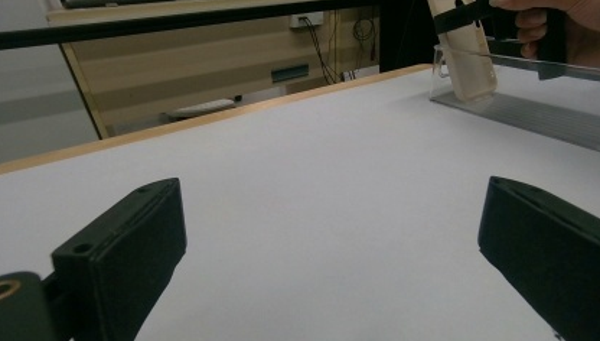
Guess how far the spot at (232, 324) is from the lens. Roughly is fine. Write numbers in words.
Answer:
seventeen centimetres
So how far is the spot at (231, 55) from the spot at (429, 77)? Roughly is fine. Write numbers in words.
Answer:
one hundred nine centimetres
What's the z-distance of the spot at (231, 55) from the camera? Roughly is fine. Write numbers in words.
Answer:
one hundred forty-two centimetres
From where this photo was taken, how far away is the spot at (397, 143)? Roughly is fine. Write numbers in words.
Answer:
thirty-four centimetres
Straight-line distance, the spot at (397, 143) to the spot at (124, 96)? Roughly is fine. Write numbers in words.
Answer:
one hundred twenty-nine centimetres
